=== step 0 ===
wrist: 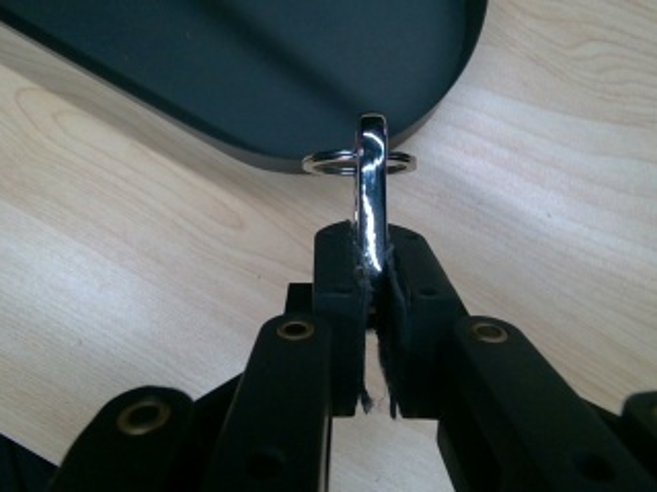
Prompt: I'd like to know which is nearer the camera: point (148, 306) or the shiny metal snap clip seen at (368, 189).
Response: The shiny metal snap clip seen at (368, 189)

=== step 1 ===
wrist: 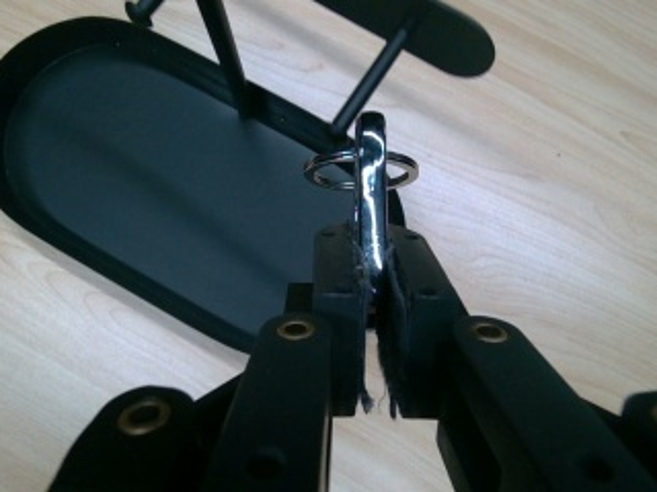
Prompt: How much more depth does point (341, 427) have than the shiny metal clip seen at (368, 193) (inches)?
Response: 8.3 inches

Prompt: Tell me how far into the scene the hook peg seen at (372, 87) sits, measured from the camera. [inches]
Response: 4.8 inches

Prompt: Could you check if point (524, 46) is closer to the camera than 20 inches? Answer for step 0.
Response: Yes

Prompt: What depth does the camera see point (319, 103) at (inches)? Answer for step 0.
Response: 8.2 inches

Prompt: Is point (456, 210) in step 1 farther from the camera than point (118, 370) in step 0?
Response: Yes

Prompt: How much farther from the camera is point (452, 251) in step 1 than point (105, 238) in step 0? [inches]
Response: 4.1 inches

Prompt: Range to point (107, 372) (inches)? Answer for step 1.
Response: 11.5 inches

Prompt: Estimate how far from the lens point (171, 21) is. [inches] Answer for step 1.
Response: 13.0 inches

